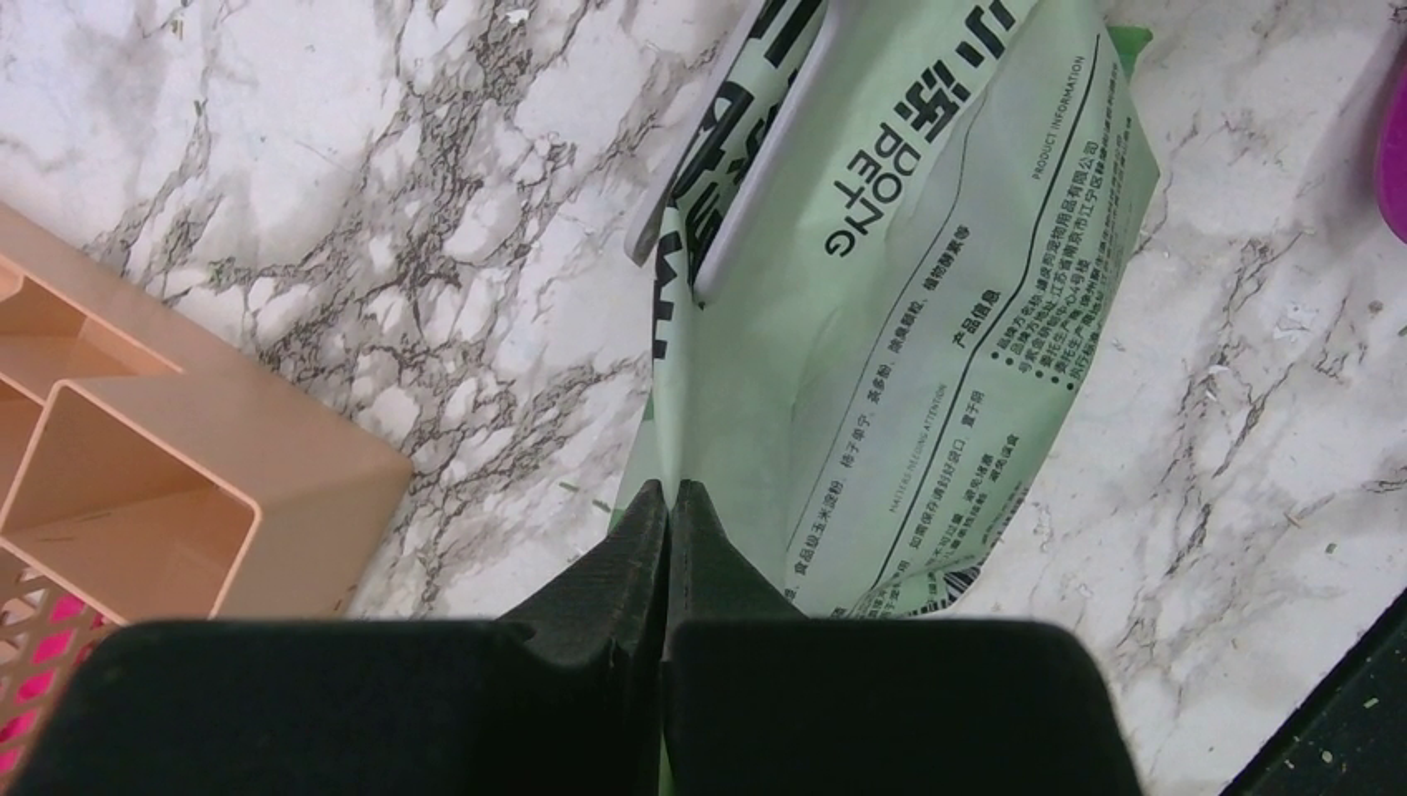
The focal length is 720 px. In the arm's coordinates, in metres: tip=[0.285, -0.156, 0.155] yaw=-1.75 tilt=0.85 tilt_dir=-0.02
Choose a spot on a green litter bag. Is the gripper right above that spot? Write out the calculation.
Green litter bag: pixel (911, 189)
Spot straight below the gripper: (751, 442)
Error right in the image ≈ 0.050 m
Error up in the image ≈ 0.070 m
Image right, in the arm's axes = (cos(yaw), sin(yaw)) = (cos(-1.75), sin(-1.75)) = (-0.178, -0.984)
Image up, in the arm's axes = (-sin(yaw), cos(yaw)) = (0.984, -0.178)
Move = error right × image right + error up × image up = 0.050 × (-0.178, -0.984) + 0.070 × (0.984, -0.178) = (0.060, -0.062) m
New position = tip + move = (0.285, -0.156) + (0.060, -0.062) = (0.345, -0.218) m
Length of the move = √(0.060² + (-0.062)²) = 0.086 m
Lined up (within 0.02 m)? 0.086 ≥ 0.02, so no
